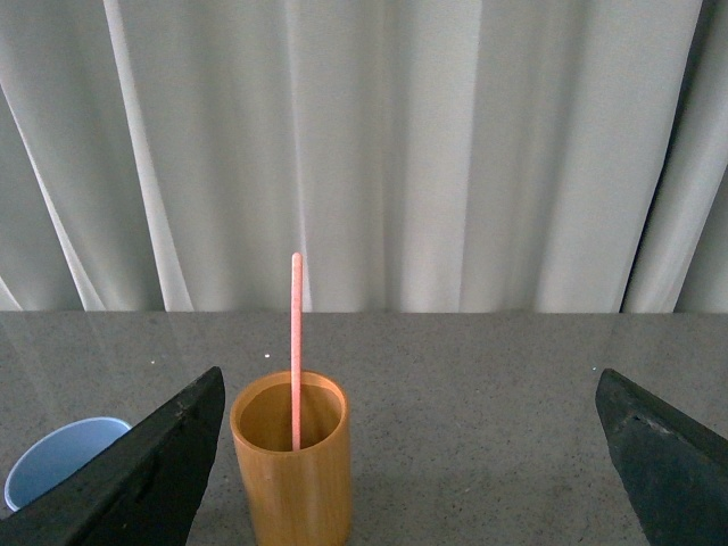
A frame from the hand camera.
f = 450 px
Operator: Relative to the gripper's current aim, how far over and up or down is the blue cup, in centimeters?
Robot: 23.0 centimeters left, then 20.3 centimeters down
Operator: With 40 centimeters more along my pointing direction, would I still be short of the pink chopstick?
Robot: no
Operator: gripper pushed 9 centimeters where it points... still short of the blue cup?
Robot: yes
